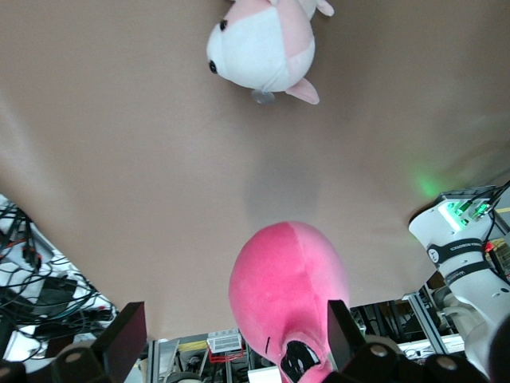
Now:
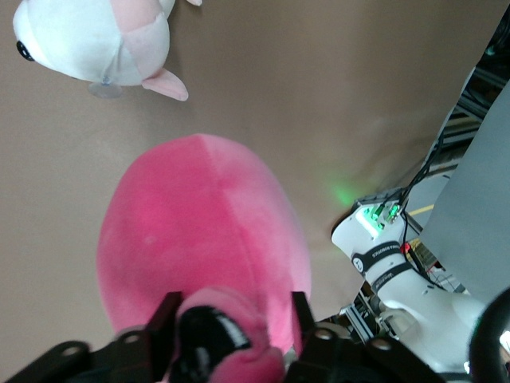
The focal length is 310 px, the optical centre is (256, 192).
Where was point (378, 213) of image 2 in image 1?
[463, 209]
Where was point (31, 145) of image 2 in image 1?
[177, 123]
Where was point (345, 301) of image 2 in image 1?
[410, 288]
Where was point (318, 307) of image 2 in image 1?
[379, 289]
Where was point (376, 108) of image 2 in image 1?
[481, 106]
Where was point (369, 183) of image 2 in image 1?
[458, 179]
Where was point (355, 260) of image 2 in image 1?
[431, 251]
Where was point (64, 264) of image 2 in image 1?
[181, 217]
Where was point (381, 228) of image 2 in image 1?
[464, 224]
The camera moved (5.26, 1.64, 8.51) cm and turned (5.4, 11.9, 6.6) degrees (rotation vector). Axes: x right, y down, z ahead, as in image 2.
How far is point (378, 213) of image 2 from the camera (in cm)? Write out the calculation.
Same point in image 1: (463, 209)
Lens distortion: small
Without the rotation = (463, 209) rotated by (-5.4, -11.9, -6.6) degrees = (383, 217)
Parallax in x = 383 − 378 = 5 px, too small to triangulate
Estimated depth ≈ 80.2 cm
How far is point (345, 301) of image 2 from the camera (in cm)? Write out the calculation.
Same point in image 1: (410, 288)
Lens distortion: small
Without the rotation = (410, 288) rotated by (-5.4, -11.9, -6.6) degrees = (350, 298)
Parallax in x = 350 − 345 = 5 px, too small to triangulate
Estimated depth ≈ 128.6 cm
